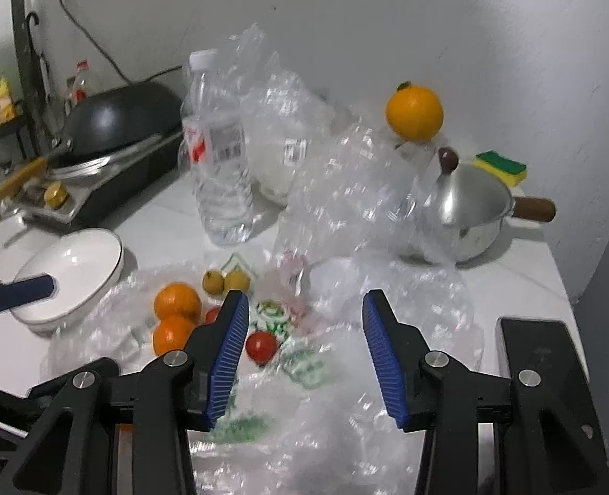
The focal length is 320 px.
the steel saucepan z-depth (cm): 34
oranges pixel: <176, 302>
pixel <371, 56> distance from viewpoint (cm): 50
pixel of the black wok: <121, 122>
